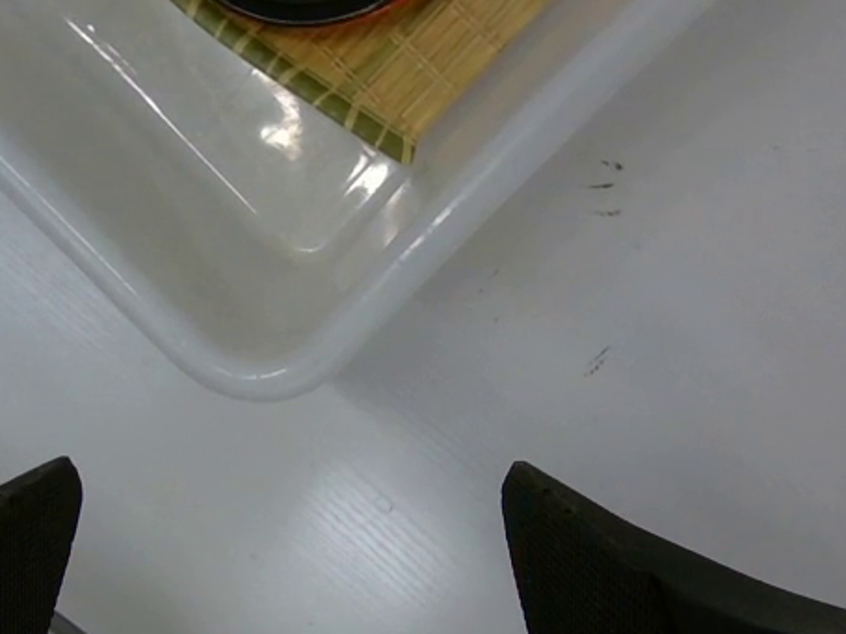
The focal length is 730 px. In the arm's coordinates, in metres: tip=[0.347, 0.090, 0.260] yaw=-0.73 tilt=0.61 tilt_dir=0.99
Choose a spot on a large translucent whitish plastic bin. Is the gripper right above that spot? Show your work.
Large translucent whitish plastic bin: pixel (253, 237)
Spot straight below the gripper: (337, 350)
Gap right in the image ≈ -0.054 m
Gap up in the image ≈ 0.031 m
Image right, in the arm's axes = (cos(yaw), sin(yaw)) = (cos(-0.73), sin(-0.73)) = (0.745, -0.667)
Image up, in the arm's axes = (-sin(yaw), cos(yaw)) = (0.667, 0.745)
Move = gap right · image right + gap up · image up = -0.054 · (0.745, -0.667) + 0.031 · (0.667, 0.745) = (-0.020, 0.059) m
Goal = tip + move = (0.347, 0.090) + (-0.020, 0.059) = (0.327, 0.149) m
Distance to move = √((-0.020)² + 0.059²) = 0.062 m
Lined up (within 0.02 m)? 0.062 ≥ 0.02, so no
